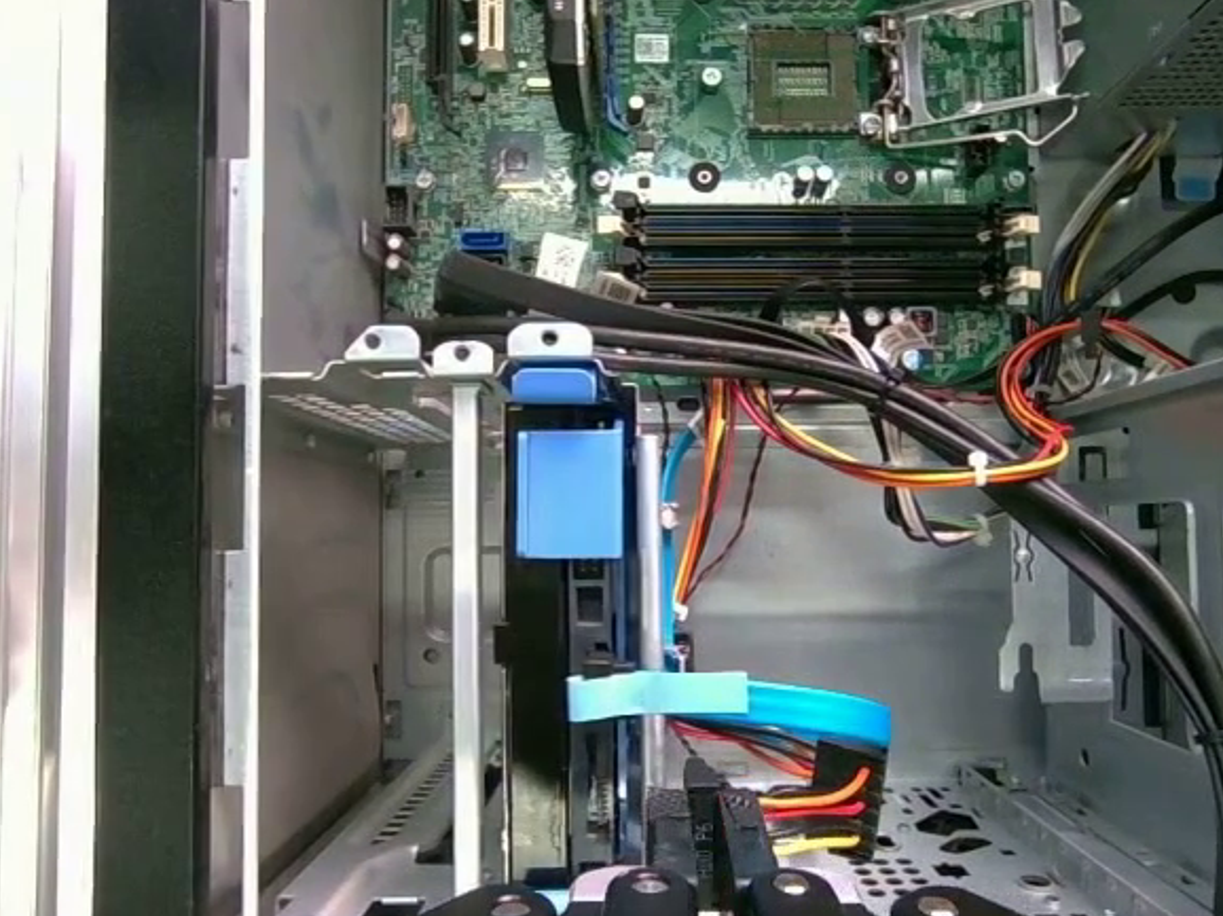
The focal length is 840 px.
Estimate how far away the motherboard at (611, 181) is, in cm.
31.8
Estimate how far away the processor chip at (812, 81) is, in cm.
31.8
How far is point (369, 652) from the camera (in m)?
0.300
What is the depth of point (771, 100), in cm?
31.6
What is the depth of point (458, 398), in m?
0.174
